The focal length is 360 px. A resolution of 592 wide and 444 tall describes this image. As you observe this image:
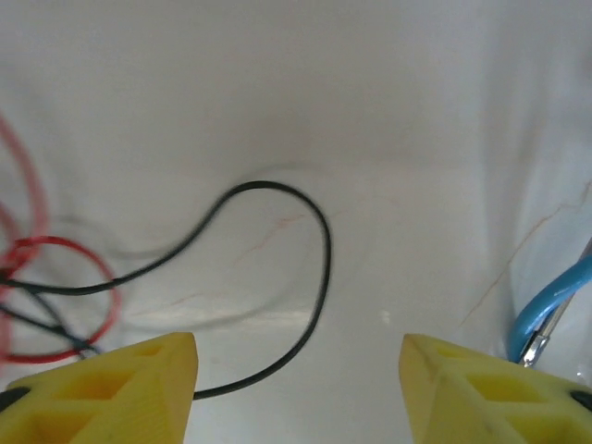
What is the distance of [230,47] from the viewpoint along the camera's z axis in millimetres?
144

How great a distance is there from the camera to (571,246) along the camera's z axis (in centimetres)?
17.0

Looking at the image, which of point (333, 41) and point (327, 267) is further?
point (327, 267)

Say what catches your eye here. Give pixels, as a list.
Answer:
- single black strand (327, 252)

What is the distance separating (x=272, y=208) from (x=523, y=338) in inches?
5.23

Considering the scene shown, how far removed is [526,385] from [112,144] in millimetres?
158

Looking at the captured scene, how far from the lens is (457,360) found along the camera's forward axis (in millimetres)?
76

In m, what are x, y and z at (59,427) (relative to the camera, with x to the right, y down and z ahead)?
(-0.040, 0.035, 0.061)

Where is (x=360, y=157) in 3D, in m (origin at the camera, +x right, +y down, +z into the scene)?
(0.028, -0.028, 0.157)

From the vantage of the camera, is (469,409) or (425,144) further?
(425,144)

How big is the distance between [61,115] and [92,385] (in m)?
0.12

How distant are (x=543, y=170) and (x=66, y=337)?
0.23m

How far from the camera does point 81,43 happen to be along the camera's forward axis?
14.1 cm

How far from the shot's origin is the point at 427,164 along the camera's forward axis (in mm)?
158

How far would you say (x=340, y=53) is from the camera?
0.15 meters

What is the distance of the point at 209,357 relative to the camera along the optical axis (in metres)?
0.18

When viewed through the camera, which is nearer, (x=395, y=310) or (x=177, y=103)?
(x=177, y=103)

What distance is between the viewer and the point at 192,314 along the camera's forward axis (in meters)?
0.17
